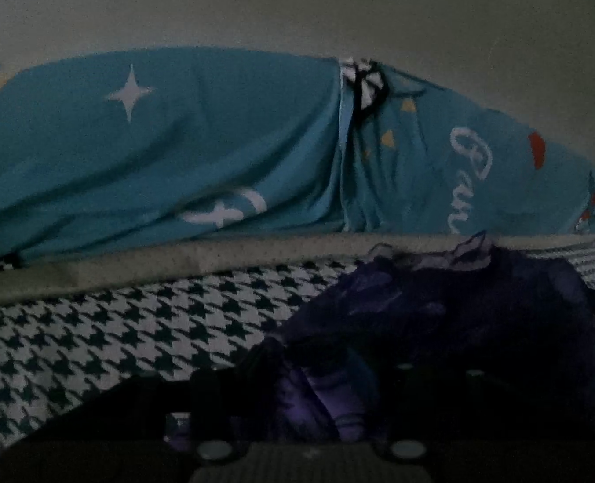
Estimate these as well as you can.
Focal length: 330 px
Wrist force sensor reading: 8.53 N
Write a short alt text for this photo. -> A dim view past a gripper of teal printed fabric against a wall, with a houndstooth cover and a crumpled dark purple cloth in front.
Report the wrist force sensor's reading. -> The wrist force sensor reads 8.53 N.
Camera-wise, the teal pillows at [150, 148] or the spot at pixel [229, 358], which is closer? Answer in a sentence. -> Of the teal pillows at [150, 148] and the spot at pixel [229, 358], nearest the camera position is the spot at pixel [229, 358].
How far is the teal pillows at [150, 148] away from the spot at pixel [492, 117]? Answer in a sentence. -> The vector from the teal pillows at [150, 148] to the spot at pixel [492, 117] has a length of 15.5 inches.
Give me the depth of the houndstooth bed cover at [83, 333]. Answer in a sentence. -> Looking through the camera, the houndstooth bed cover at [83, 333] is about 7.2 inches away.
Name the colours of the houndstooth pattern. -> The houndstooth pattern is black and white.
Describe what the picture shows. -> In a dimly lit scene, teal fabric items with white lettering and shapes rest against a plain wall behind a houndstooth-patterned surface, with a bunched dark purple cloth near the dark gripper at the bottom.
